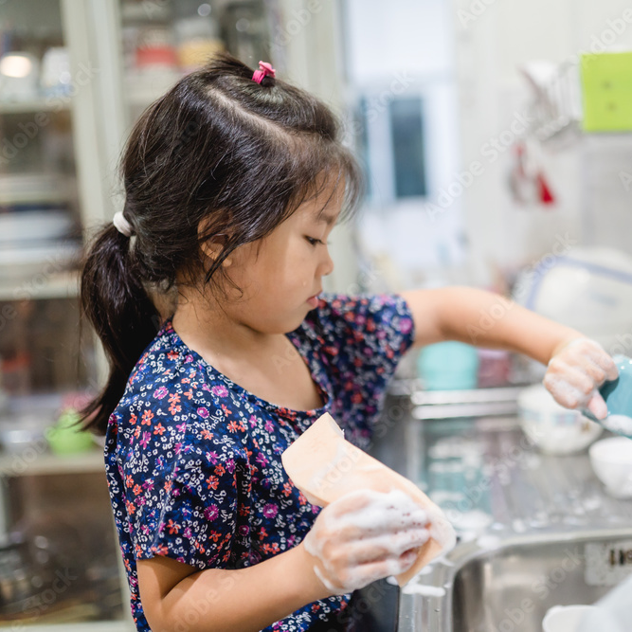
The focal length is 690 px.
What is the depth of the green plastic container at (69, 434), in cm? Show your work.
Edge pixels: (62, 412), (88, 450)
Real size ≈ 12.3 cm
Size in pixels = √((88 − 62)² + (450 − 412)²) = 46 px
Distance from the camera = focal length × real size ÷ size in pixels = 690 × 12.3 ÷ 46 = 184.5 cm
